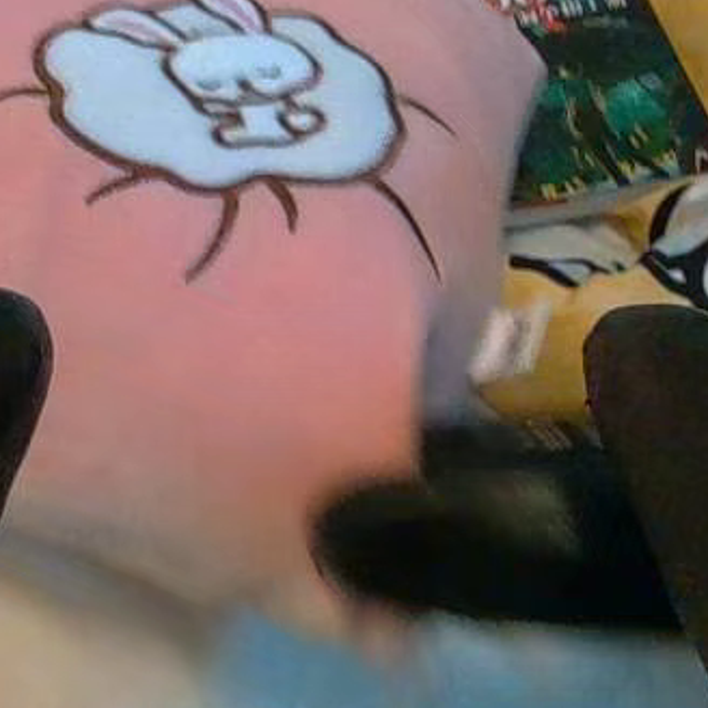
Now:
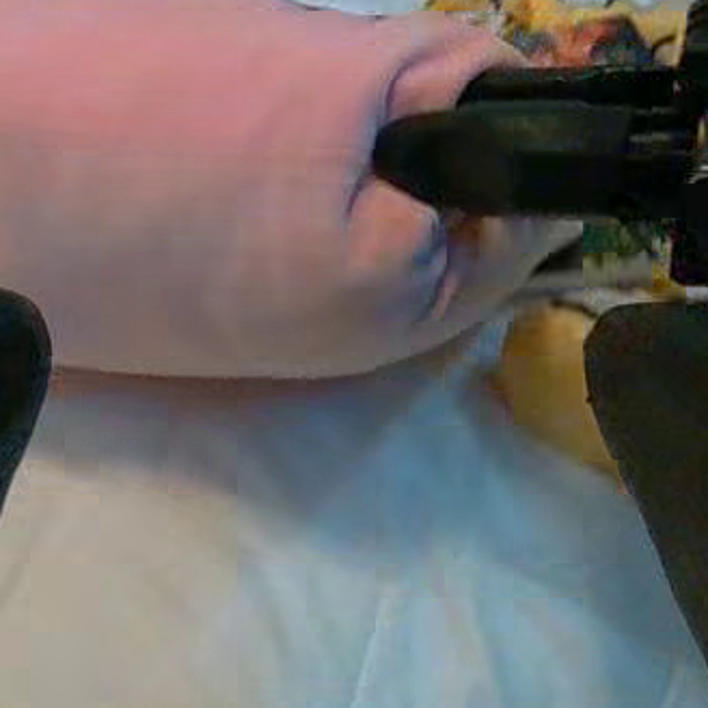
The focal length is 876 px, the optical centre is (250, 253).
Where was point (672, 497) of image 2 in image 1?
on the gripper
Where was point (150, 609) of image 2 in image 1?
[51, 659]
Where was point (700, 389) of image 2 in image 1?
on the gripper
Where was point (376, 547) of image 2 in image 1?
hidden
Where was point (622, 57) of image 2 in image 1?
out of view
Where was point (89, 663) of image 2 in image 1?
out of view
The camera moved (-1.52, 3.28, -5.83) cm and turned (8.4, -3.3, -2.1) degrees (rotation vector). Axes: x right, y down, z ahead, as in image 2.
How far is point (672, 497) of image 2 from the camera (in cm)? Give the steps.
In image 1: it moves with the camera, so can't triangulate
Estimated depth ≈ 8.7 cm
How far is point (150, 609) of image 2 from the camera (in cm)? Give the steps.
In image 1: (51, 659)
Lens distortion: small
Corrected for the turn = (51, 659) rotated by (-8.4, 3.3, 2.1) degrees = (71, 814)
Parallax in y = 814 - 609 = 205 px
Pixels from centre = 814 - 253 = 561 px
Depth = (focal length · move down - pixels from centre · move ahead) / parallax = (876 · 3.28 - 561 · (-5.83)) / 205 = (2873.28 - (-3270.63)) / 205 = 6143.91 / 205 = 30.0 cm
